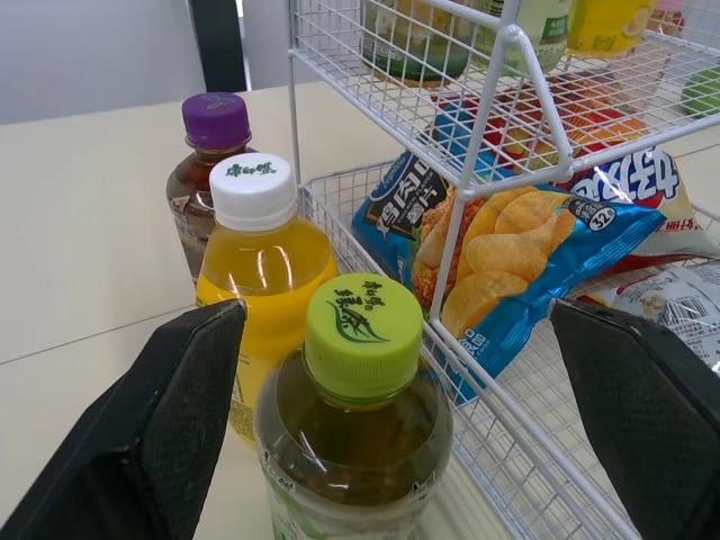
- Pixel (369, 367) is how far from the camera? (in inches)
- 3.9 in
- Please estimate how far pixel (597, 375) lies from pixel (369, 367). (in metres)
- 0.046 m
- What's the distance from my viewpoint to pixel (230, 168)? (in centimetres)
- 15.7 cm
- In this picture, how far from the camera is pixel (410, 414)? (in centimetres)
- 12.2 cm
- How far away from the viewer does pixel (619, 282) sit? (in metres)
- 0.294 m
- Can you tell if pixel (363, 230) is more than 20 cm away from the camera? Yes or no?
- yes
